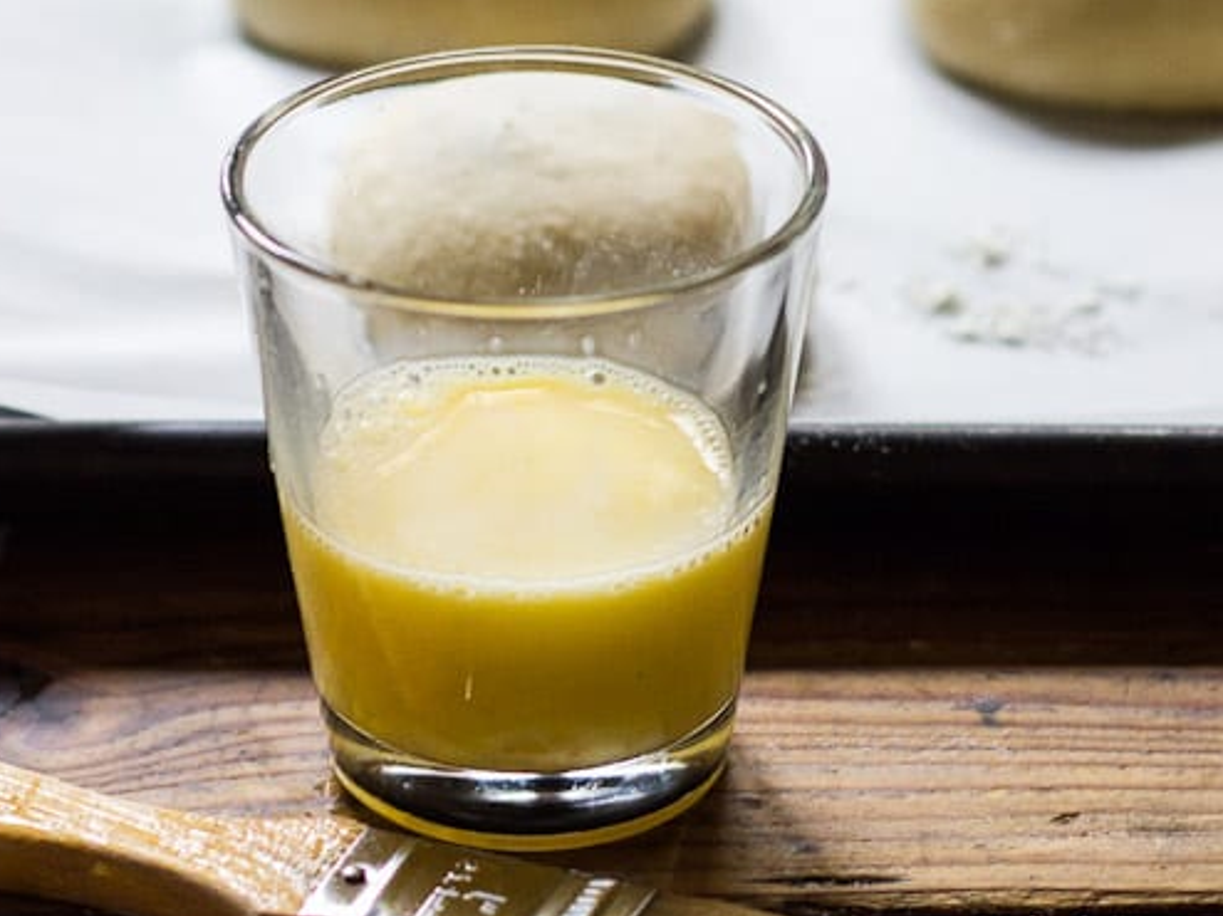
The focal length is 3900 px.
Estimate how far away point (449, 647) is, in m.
0.471
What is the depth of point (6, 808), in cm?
47.5
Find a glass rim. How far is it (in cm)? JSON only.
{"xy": [558, 63], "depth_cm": 50.7}
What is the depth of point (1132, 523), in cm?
55.2
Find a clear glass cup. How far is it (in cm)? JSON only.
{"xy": [528, 422], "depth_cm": 48.6}
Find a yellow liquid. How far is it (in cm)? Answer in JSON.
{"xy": [523, 563], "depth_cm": 47.0}
